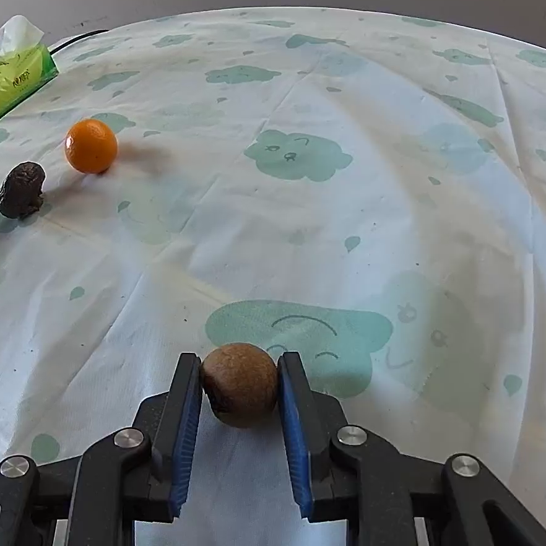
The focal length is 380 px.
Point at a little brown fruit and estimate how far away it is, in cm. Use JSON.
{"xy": [239, 383], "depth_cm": 10.7}
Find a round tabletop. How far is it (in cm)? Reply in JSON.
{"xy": [365, 156], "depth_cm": 19.5}
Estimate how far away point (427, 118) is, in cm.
21.0
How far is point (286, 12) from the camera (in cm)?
43.9
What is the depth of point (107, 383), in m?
0.135
